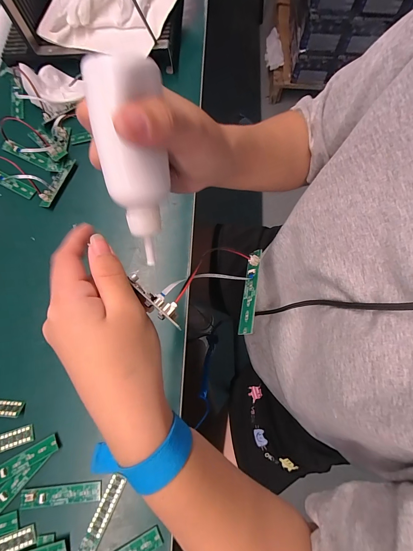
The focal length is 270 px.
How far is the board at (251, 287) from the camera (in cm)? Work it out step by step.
Edges: (256, 250), (244, 335)
Actual size ≈ 8.0 cm
Size in pixels = √((256 − 244)² + (335 − 250)²) = 86 px
Depth = focal length × actual size / size in pixels = 270 × 8.0 / 86 = 25.1 cm
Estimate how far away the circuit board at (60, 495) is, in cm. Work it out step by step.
Edges: (20, 499), (101, 490)
Actual size ≈ 8.7 cm
Size in pixels = √((101 − 20)² + (499 − 490)²) = 81 px
Depth = focal length × actual size / size in pixels = 270 × 8.7 / 81 = 29.0 cm
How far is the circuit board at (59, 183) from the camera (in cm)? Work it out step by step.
Edges: (74, 160), (41, 207)
Actual size ≈ 8.3 cm
Size in pixels = √((74 − 41)² + (207 − 160)²) = 57 px
Depth = focal length × actual size / size in pixels = 270 × 8.3 / 57 = 39.3 cm
